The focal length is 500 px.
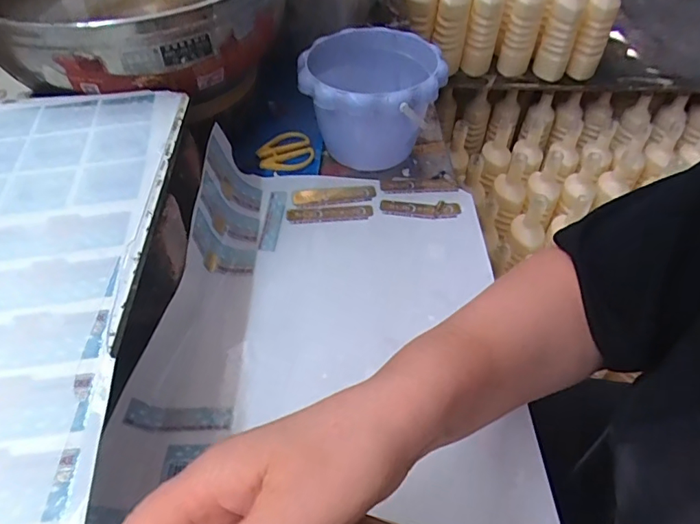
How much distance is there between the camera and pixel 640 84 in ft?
4.367

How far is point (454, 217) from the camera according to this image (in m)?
0.538

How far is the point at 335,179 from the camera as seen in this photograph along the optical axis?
0.563m

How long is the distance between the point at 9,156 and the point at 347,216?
30.7cm

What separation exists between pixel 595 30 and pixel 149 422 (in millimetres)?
1346

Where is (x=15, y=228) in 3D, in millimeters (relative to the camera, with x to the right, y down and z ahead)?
(-234, -23, 351)

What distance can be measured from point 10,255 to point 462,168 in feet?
3.451

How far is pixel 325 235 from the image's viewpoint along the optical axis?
528mm

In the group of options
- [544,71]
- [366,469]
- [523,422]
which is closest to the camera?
[366,469]

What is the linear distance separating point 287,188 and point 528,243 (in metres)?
0.664

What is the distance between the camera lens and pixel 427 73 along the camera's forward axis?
0.537m

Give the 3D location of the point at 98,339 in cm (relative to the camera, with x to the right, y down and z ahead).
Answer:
(-14.7, 4.5, 29.2)

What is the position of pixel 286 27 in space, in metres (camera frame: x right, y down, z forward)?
(-0.084, -0.311, 0.664)

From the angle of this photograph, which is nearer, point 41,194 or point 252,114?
point 41,194

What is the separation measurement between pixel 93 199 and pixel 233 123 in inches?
9.76

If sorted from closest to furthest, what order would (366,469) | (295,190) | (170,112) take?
(366,469), (170,112), (295,190)

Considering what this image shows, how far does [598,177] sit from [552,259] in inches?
40.17

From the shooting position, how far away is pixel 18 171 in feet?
1.278

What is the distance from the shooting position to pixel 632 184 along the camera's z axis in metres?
1.213

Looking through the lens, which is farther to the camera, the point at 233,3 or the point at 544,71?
the point at 544,71

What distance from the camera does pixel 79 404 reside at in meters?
0.267

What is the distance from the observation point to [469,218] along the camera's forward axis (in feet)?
1.759
